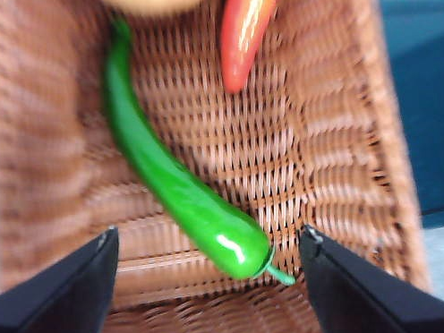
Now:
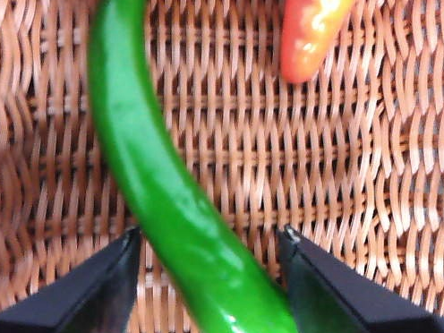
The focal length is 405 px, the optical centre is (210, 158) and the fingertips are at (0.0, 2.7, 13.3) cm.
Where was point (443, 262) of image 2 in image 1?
[334, 186]
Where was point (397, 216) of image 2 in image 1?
[306, 164]
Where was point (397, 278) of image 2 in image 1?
[312, 202]
